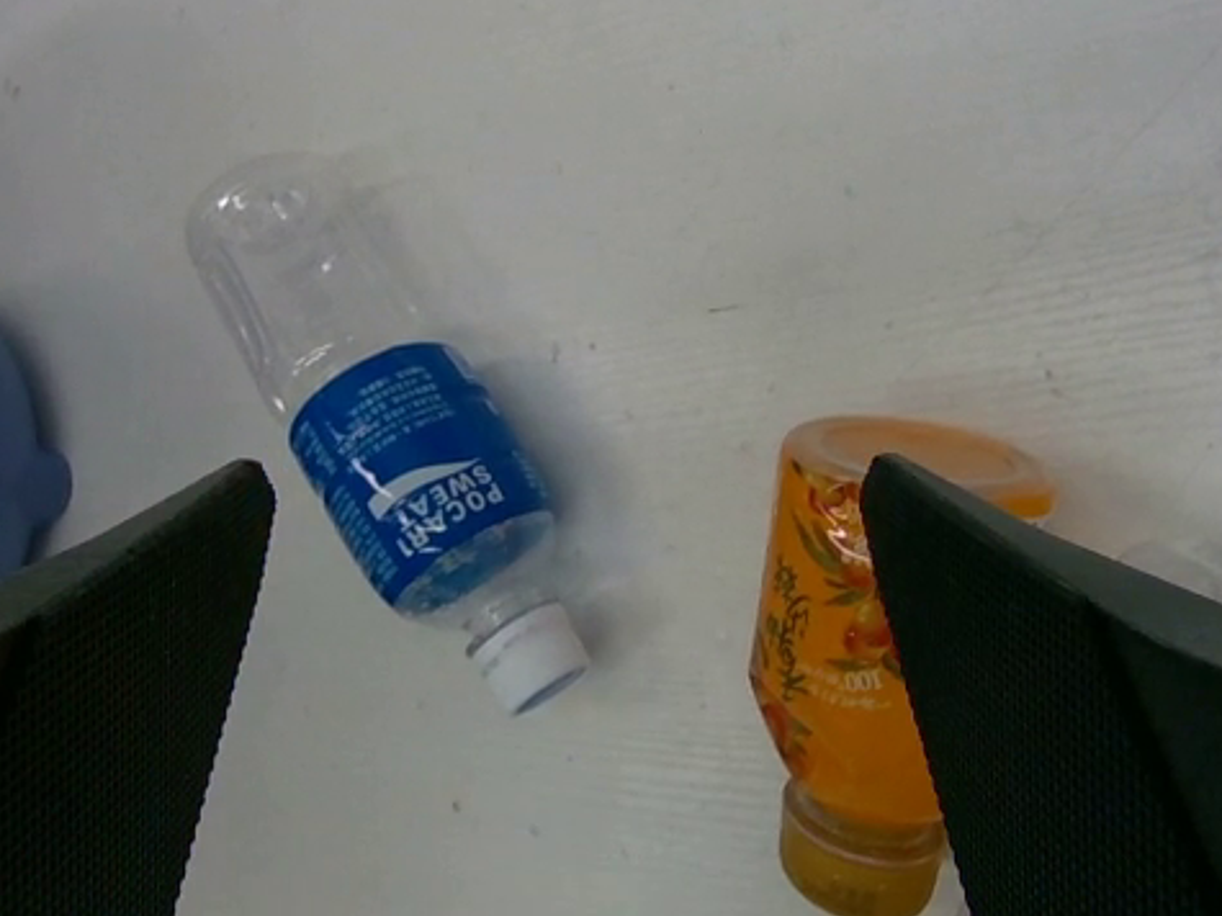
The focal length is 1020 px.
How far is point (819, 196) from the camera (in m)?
0.310
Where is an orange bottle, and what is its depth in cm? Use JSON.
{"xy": [860, 834], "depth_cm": 24.1}
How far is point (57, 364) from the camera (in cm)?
49.6
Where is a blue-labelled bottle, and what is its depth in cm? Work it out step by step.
Position in the image: (428, 485)
Opposite edges: (311, 482), (479, 381)
Span in pixels = √((479 − 311)² + (482 − 381)²) = 196 px
Real span ≈ 6.1 cm
Distance from the camera = focal length × real span ÷ span in pixels = 1020 × 6.1 ÷ 196 = 31.7 cm
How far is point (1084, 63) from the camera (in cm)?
27.6
